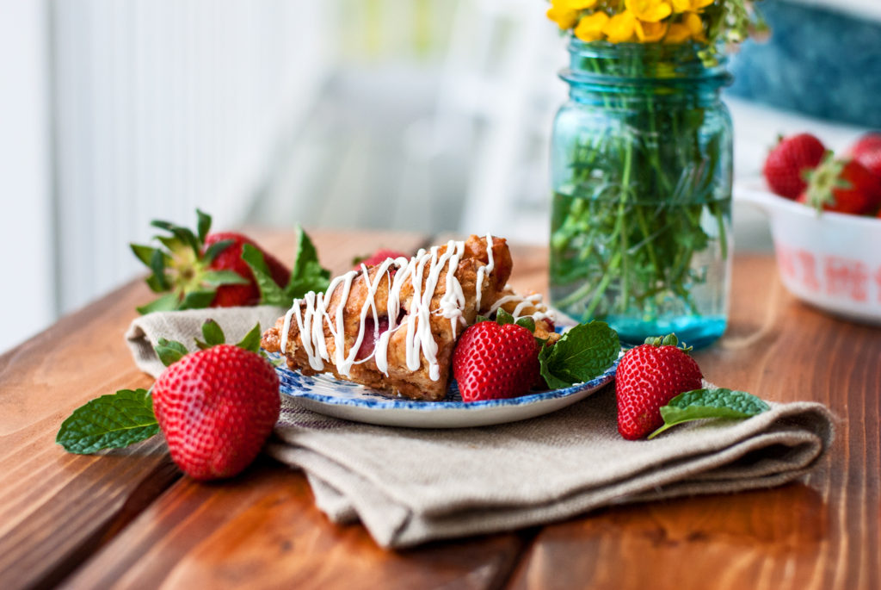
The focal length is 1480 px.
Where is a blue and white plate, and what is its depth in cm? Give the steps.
Location: (423, 412)
Edges: (283, 391), (608, 382)
Span in pixels = √((608 − 283)² + (391 − 382)²) = 325 px
Physical span ≈ 13.9 cm
Distance from the camera = focal length × physical span ÷ span in pixels = 1480 × 13.9 ÷ 325 = 63.3 cm
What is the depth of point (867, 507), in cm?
58.5
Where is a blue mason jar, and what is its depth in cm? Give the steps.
Location: (643, 192)
Edges: (637, 44), (648, 335)
Span in pixels = √((648 − 637)² + (335 − 44)²) = 291 px
Physical span ≈ 15.2 cm
Distance from the camera = focal length × physical span ÷ span in pixels = 1480 × 15.2 ÷ 291 = 77.3 cm
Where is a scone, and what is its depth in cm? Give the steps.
Location: (402, 318)
Edges: (267, 349), (539, 296)
Span in pixels = √((539 − 267)² + (349 − 296)²) = 277 px
Physical span ≈ 12.4 cm
Distance from the camera = focal length × physical span ÷ span in pixels = 1480 × 12.4 ÷ 277 = 66.3 cm
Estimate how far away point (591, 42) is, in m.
0.759
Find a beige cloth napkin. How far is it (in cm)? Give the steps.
Location: (520, 457)
Edges: (139, 363), (816, 463)
Span in pixels = √((816 − 139)² + (463 − 363)²) = 684 px
Physical span ≈ 27.5 cm
Distance from the camera = focal length × physical span ÷ span in pixels = 1480 × 27.5 ÷ 684 = 59.5 cm
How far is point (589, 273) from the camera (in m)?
0.790
